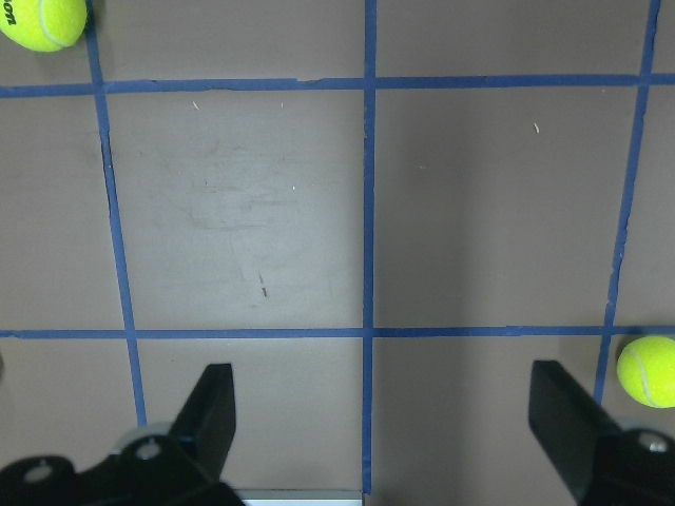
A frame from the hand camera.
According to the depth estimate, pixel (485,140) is 447 millimeters from the camera.
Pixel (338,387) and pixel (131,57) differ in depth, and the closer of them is pixel (131,57).
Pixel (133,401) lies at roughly 525 millimeters from the camera.
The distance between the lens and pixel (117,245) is 476 millimeters.
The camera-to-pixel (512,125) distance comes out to 443 millimeters.
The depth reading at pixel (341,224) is 469 millimeters.
